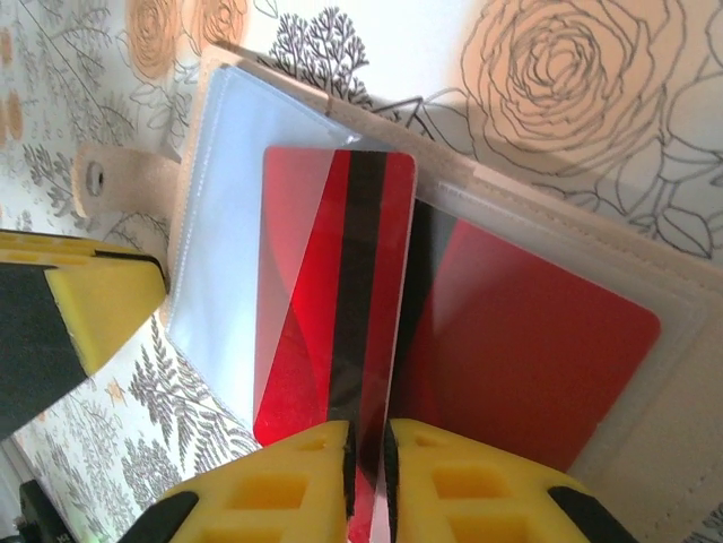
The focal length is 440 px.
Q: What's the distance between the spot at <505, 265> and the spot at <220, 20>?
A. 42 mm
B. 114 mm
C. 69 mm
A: B
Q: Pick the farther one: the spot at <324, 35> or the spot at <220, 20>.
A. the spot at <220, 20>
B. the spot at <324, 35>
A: A
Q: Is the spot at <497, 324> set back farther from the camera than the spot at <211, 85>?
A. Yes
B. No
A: B
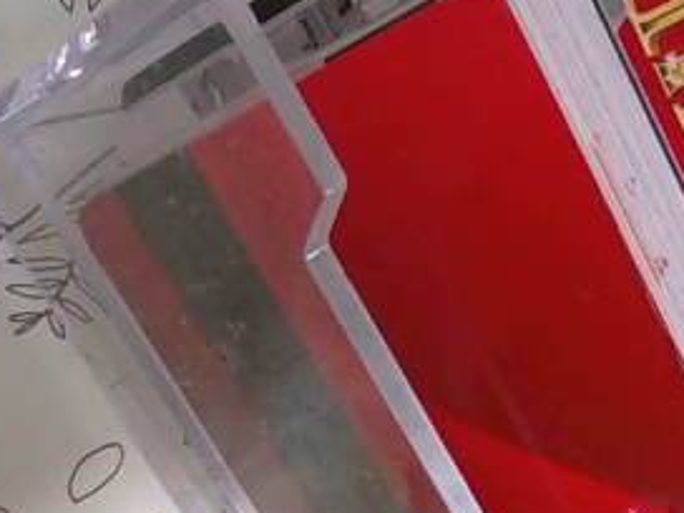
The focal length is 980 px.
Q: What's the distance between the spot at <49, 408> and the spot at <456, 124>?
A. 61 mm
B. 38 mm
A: A
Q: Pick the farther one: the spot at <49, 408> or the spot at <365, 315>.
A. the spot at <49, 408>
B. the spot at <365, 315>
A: A
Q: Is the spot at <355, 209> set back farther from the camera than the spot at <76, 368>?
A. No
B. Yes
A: A
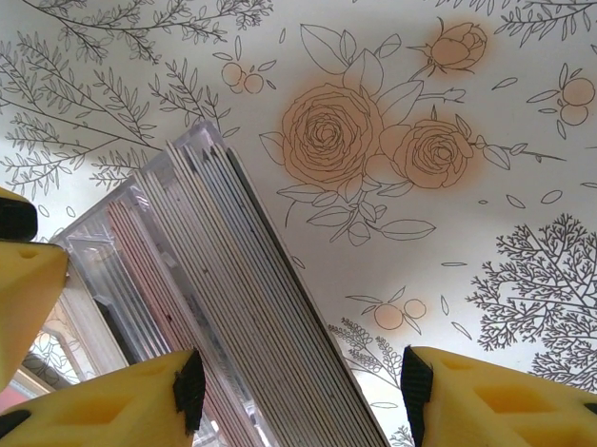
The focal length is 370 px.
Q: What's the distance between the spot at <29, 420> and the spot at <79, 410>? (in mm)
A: 8 mm
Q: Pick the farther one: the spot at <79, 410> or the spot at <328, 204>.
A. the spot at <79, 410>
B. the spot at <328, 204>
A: B
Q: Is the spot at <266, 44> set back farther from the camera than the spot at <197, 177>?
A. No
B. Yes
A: B
